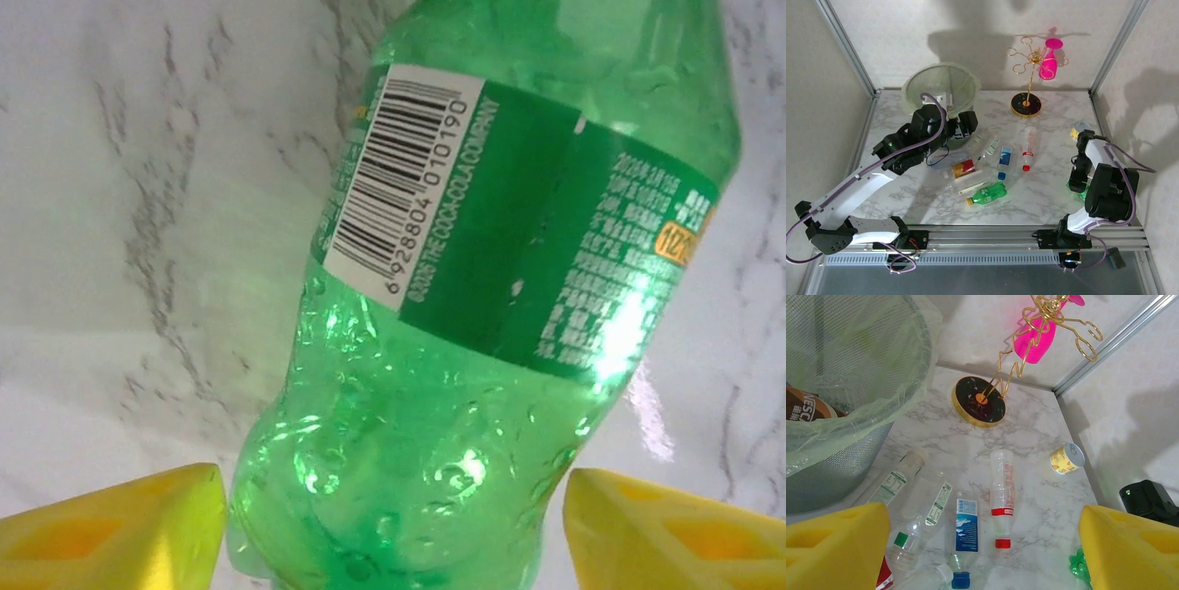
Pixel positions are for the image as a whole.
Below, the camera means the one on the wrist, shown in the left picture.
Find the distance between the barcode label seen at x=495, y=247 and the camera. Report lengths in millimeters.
~73 mm
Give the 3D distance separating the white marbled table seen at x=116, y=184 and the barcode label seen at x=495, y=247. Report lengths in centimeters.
~8.9 cm
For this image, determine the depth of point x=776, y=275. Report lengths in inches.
~5.2 in
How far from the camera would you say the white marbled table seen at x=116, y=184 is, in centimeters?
~11.2 cm
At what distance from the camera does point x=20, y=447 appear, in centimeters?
~12.5 cm
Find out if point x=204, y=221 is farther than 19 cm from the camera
no
